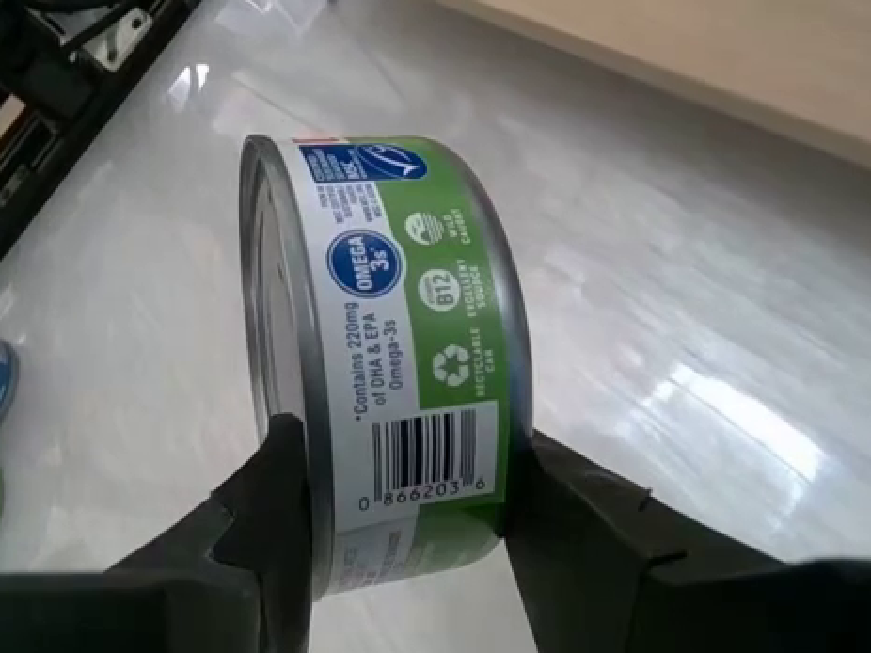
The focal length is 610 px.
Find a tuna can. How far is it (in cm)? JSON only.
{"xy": [384, 302], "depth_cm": 8.6}
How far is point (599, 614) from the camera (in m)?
0.07
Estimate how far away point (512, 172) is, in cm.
29.8
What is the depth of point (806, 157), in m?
0.23
